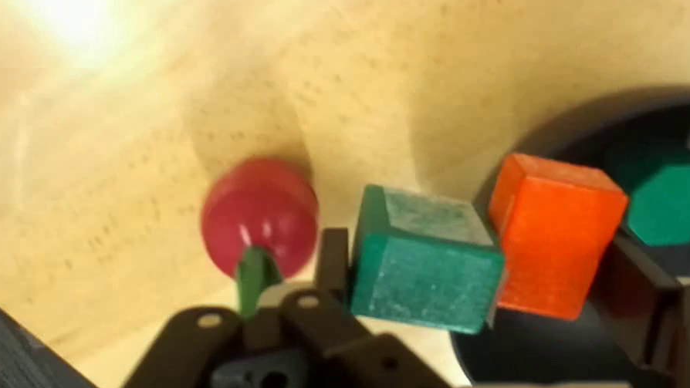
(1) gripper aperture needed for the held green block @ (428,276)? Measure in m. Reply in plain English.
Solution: From the image, the width of the held green block @ (428,276) is estimated at 0.038 metres.
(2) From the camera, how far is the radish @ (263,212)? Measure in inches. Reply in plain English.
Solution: From the viewpoint of this photo, the radish @ (263,212) is 8.9 inches away.
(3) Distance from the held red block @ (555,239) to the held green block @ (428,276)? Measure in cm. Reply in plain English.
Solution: distance from the held green block @ (428,276) to the held red block @ (555,239) is roughly 3.6 centimetres
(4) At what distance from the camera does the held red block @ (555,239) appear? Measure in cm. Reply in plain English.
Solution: In this image, the depth of the held red block @ (555,239) is roughly 15.0 centimetres.
